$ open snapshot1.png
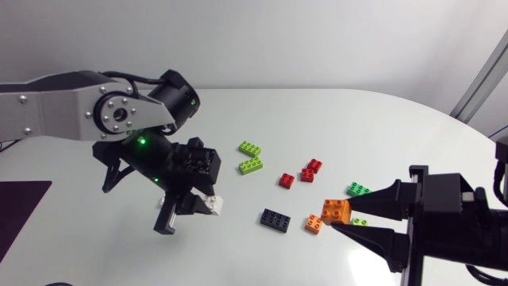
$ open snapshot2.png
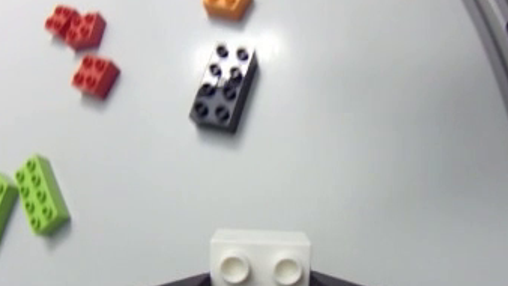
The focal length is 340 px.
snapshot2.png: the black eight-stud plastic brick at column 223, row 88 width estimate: 1.4 inches
